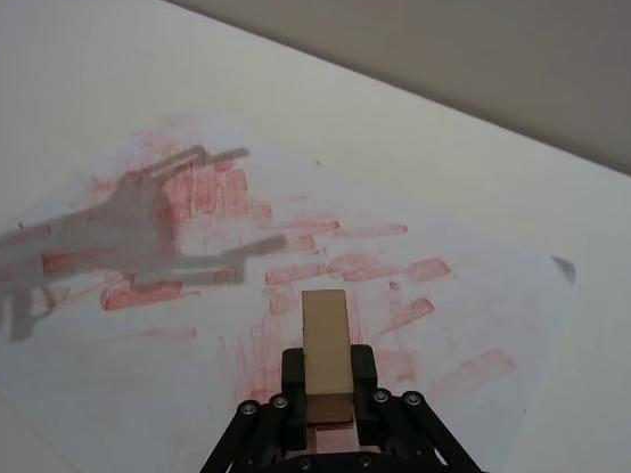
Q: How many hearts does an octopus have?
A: An octopus has three hearts.
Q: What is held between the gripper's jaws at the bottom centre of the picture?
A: A tan rectangular block
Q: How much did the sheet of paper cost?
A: The photo can't show that.
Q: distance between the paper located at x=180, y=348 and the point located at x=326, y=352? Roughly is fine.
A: 84 mm
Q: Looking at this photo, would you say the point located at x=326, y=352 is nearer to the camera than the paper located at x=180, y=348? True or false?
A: True
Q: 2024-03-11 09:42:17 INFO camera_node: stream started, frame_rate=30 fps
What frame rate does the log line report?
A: The log line reports a frame rate of 30 fps.
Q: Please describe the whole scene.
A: A black gripper holds a tan rectangular block over a white sheet of paper on a pale table. The paper is covered with streaky red marks. A grey shadow falls across the left side.
